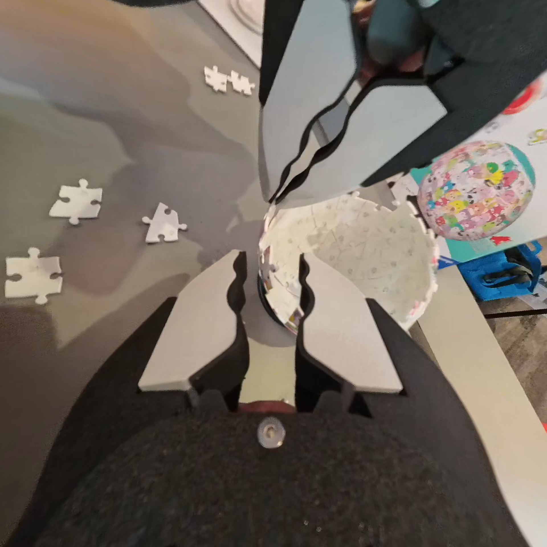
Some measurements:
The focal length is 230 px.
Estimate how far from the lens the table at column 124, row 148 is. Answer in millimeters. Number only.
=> 213
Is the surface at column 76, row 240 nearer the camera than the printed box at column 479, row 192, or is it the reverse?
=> surface at column 76, row 240
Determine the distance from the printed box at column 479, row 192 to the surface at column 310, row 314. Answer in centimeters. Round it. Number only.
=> 33
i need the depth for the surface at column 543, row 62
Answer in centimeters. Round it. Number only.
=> 7
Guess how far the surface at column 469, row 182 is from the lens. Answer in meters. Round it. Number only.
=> 0.29
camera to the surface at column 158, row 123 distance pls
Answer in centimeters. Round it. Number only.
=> 24
